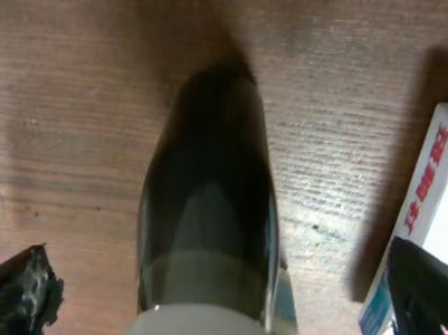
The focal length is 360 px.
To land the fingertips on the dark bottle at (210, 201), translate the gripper 0.2 cm right, 2.3 cm up and 0.4 cm back.
